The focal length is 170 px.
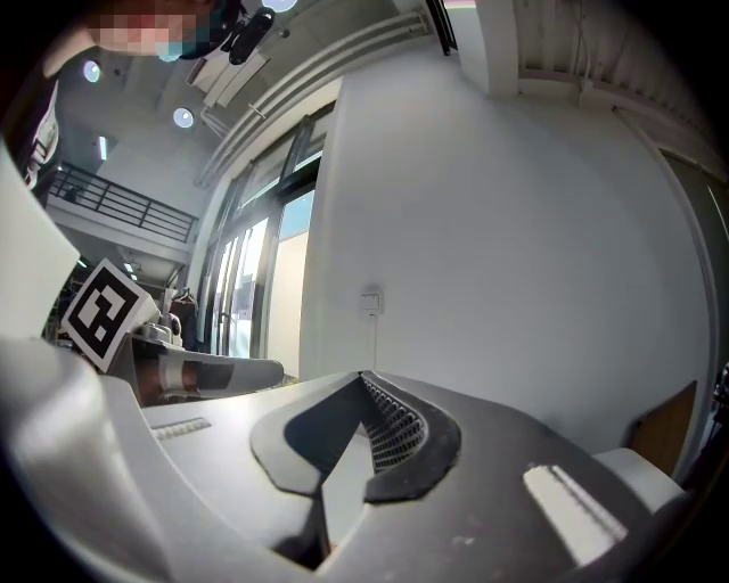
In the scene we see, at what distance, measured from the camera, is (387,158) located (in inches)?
30.71

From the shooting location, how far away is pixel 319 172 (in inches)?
38.96

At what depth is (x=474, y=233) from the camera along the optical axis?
1.752ft

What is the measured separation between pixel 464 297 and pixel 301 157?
264.8 centimetres

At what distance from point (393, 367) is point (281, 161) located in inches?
118.93

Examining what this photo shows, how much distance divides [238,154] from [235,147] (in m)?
0.415

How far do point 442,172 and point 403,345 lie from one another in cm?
73.6

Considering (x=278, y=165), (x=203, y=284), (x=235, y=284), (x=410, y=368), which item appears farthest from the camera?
(x=203, y=284)

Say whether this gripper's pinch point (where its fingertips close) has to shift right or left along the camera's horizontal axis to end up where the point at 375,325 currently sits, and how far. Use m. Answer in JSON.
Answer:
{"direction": "right", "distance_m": 0.052}

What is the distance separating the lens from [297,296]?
1.310 meters

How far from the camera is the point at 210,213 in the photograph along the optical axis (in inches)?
115.22

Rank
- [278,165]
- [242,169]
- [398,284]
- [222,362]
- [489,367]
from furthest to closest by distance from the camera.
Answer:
1. [242,169]
2. [278,165]
3. [398,284]
4. [489,367]
5. [222,362]

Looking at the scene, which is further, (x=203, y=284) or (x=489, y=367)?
(x=203, y=284)

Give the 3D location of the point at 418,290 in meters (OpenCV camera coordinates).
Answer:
(0.195, 0.010, 0.595)

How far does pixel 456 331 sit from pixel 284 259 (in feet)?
4.963

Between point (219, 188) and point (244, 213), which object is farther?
point (219, 188)

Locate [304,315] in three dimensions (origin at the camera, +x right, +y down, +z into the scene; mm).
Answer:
(-281, 133, 791)

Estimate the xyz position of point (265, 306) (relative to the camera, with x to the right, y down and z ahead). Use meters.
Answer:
(-0.920, 0.177, 1.492)

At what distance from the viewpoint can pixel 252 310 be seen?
1.488 meters

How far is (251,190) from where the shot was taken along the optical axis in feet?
8.045

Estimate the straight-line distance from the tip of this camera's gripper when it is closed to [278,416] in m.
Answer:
0.058

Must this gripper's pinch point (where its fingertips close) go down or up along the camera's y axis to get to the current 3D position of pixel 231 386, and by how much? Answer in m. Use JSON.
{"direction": "down", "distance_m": 0.025}

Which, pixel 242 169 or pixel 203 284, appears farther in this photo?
pixel 242 169

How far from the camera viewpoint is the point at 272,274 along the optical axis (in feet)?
5.116

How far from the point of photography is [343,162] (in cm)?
93.5

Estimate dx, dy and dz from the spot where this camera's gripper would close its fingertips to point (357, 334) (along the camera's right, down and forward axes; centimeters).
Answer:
(-1.9, 13.1, 56.6)

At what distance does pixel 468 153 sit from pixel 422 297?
2.281ft
